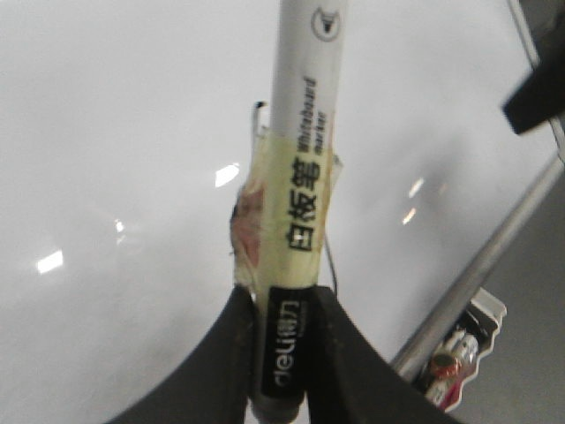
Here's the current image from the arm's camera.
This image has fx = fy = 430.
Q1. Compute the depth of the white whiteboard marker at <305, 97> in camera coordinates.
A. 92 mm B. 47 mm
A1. A.

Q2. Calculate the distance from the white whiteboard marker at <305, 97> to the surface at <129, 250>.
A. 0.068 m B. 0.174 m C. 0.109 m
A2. C.

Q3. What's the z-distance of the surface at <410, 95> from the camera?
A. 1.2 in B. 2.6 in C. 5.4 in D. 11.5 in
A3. D.

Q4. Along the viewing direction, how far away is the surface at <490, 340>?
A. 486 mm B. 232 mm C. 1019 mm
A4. A.

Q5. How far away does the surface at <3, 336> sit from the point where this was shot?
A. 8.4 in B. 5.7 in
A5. B.

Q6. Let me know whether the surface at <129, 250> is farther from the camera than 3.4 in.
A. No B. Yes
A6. B.

